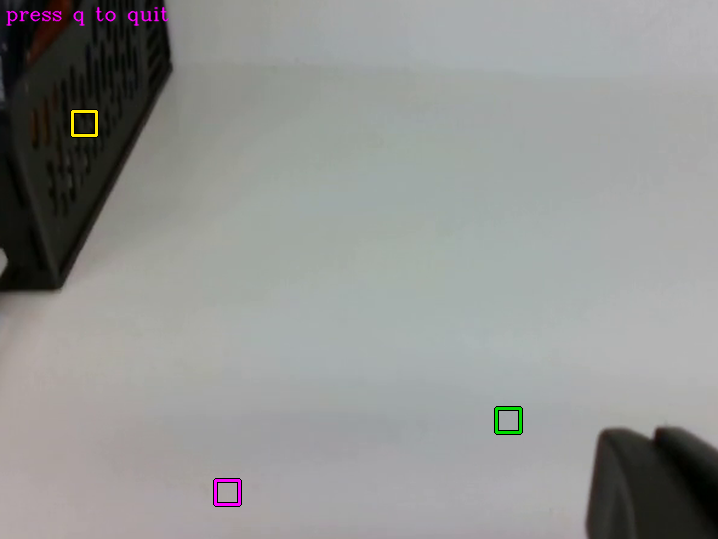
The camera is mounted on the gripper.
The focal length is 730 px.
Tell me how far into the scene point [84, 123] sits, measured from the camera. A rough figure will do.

Estimated at 0.38 m.

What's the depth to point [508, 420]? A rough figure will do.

It's roughly 0.31 m from the lens.

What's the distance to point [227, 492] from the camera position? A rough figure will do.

Its depth is about 0.27 m.

